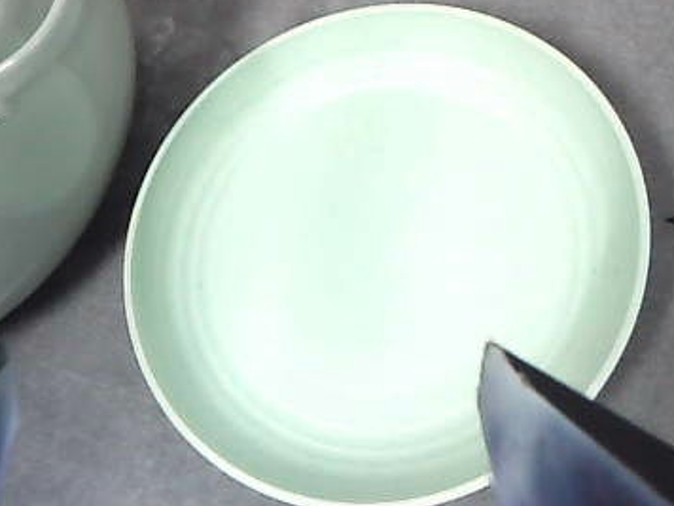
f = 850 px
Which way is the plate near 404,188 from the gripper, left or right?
Right
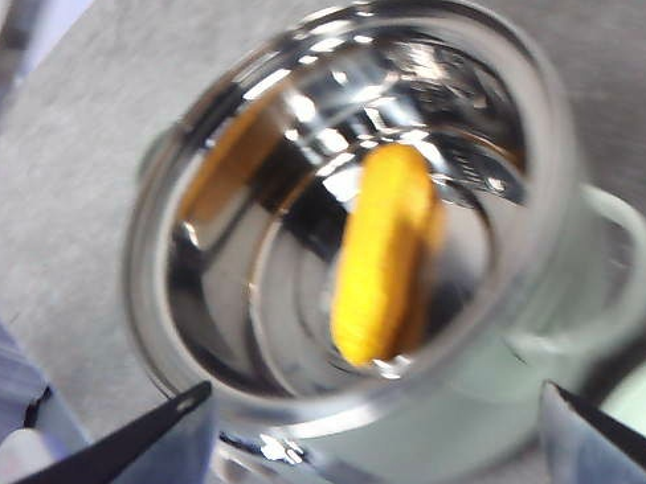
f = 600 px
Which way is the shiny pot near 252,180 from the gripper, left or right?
Left
